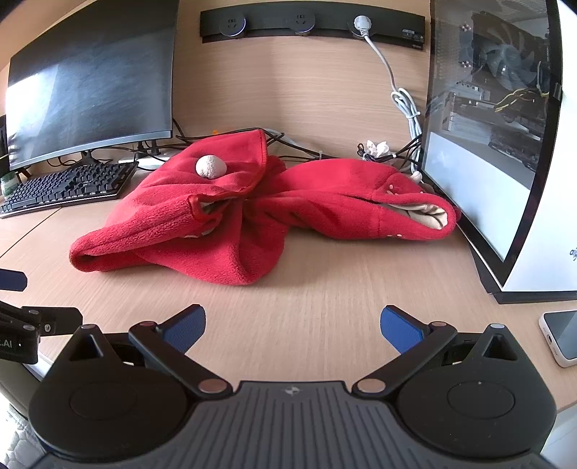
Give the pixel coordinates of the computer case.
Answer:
(505, 162)

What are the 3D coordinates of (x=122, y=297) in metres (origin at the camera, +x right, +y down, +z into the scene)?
(-0.189, 0.061, 0.242)

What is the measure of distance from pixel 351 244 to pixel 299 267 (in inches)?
3.25

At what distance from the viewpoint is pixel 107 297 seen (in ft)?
0.786

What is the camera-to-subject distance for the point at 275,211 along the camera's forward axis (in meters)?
0.301

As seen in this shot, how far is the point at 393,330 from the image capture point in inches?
4.33

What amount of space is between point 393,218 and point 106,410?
296 mm

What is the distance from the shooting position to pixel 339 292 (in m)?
0.270

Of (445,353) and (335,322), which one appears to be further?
(335,322)

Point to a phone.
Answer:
(561,336)

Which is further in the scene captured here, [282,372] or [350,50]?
[350,50]

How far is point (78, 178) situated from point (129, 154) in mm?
159

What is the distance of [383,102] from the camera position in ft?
1.438

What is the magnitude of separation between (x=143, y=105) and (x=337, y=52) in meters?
0.392

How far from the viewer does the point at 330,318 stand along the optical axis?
9.45 inches

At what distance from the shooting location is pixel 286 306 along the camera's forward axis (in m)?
0.251

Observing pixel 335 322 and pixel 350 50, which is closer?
pixel 335 322

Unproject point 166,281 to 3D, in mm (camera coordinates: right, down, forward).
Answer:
(-144, 44, 268)

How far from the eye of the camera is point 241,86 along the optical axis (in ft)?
1.539
